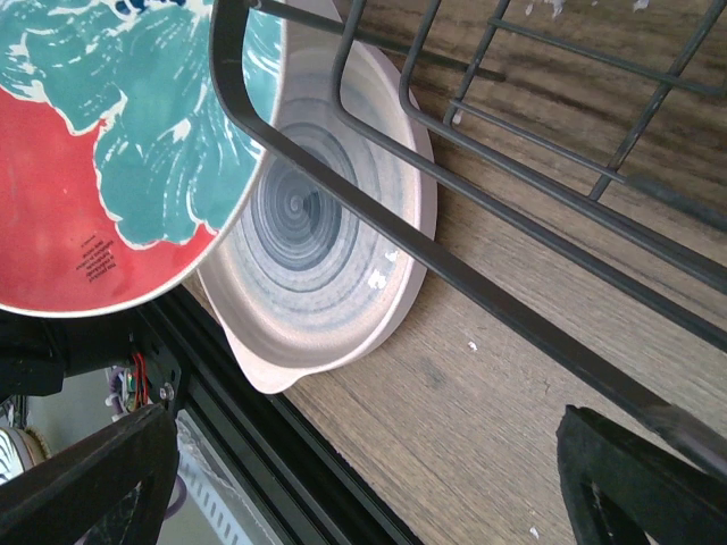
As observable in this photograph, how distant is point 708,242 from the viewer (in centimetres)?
14.4

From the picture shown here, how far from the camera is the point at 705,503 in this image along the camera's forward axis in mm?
56

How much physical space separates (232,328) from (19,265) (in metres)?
0.118

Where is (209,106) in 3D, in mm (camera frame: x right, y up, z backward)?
(-58, 64, -169)

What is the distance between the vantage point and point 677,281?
15.1 centimetres

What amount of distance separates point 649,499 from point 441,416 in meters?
0.158

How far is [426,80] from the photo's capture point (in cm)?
20.3

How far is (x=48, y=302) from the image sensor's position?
0.608 feet

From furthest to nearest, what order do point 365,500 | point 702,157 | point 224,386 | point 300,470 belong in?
point 224,386
point 300,470
point 365,500
point 702,157

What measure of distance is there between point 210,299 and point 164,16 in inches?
6.64

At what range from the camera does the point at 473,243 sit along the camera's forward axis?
0.198m

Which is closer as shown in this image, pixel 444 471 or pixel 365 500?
pixel 444 471

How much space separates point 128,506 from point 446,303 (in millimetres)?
156

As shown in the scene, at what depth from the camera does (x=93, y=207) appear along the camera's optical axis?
19.3cm

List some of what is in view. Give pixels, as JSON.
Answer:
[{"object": "dish rack", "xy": [454, 263]}]

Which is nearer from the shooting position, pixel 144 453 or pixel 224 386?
pixel 144 453

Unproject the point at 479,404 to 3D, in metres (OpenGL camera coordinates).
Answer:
(0.055, -0.061, -0.204)

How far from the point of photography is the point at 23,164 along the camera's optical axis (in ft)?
0.643
